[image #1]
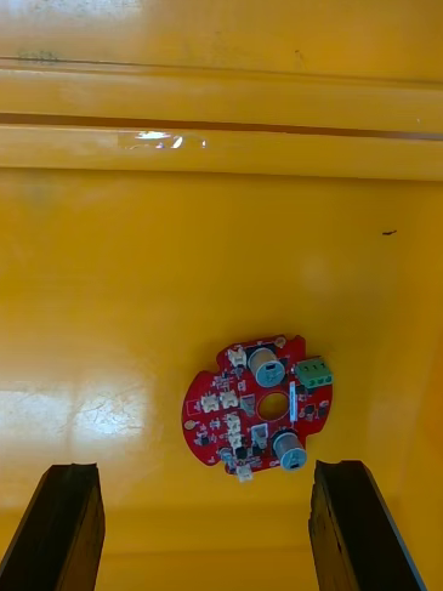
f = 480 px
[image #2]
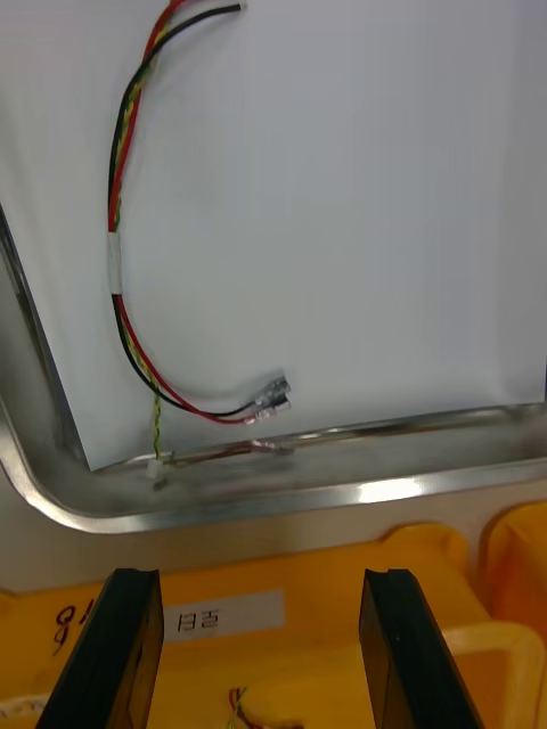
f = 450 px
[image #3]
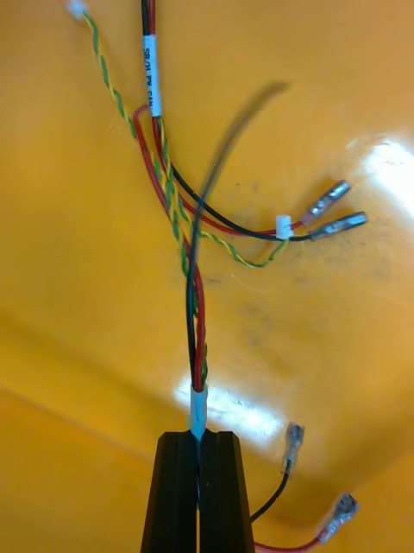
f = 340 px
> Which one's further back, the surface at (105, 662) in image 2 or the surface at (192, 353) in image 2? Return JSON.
{"answer": "surface at (192, 353) in image 2"}
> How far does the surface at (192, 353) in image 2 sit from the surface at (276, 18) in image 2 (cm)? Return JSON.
{"answer_cm": 12.4}
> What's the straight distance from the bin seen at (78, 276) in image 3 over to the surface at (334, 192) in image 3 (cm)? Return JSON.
{"answer_cm": 10.8}
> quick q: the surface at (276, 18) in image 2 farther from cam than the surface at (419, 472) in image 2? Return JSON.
{"answer": false}
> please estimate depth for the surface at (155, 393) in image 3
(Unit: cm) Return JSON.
{"answer_cm": 17.2}
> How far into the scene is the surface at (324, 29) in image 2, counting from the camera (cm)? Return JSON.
{"answer_cm": 14.9}
